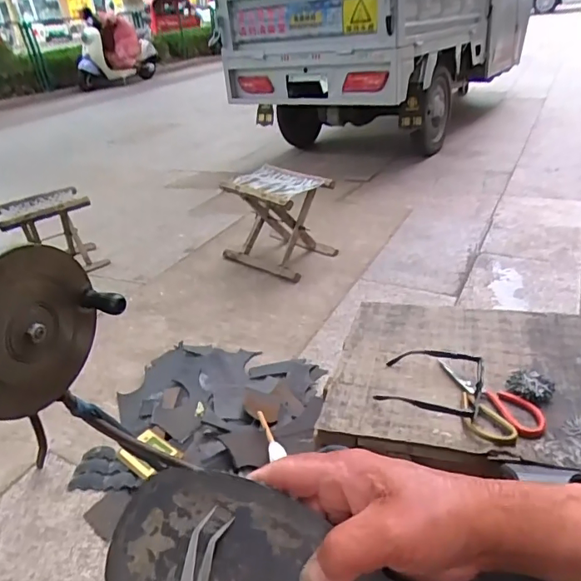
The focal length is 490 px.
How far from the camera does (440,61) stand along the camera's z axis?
1865 millimetres

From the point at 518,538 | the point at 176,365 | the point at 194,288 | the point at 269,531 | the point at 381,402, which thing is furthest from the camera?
the point at 194,288

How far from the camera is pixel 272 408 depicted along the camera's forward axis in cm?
100.4

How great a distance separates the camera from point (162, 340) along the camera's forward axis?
127.9 cm

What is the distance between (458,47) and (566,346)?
154.1 centimetres

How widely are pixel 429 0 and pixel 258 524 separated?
1737 mm

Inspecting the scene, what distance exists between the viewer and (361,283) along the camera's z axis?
4.619 ft

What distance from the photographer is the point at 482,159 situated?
194.2 centimetres

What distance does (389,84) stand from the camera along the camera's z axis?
1714mm

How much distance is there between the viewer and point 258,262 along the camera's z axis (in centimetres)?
156.0

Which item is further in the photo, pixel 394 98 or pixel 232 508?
pixel 394 98

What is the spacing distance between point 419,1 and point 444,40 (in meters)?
0.33

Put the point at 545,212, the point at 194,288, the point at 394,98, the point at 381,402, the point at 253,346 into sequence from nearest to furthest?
the point at 381,402 → the point at 253,346 → the point at 194,288 → the point at 545,212 → the point at 394,98

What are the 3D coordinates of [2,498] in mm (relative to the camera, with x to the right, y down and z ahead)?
(-522, 377, 888)

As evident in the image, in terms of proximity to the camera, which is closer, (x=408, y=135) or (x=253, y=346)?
(x=253, y=346)

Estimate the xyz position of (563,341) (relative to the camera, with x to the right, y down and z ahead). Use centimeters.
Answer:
(43.8, 8.2, 78.7)

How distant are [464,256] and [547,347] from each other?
0.72 m

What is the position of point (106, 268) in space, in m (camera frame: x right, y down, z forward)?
(-0.625, -0.075, 1.661)

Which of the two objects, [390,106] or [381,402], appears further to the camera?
[390,106]

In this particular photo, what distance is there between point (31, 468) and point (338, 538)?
2.950ft

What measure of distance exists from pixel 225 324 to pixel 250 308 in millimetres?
114

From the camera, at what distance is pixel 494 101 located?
243.3cm

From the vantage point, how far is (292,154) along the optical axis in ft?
8.61
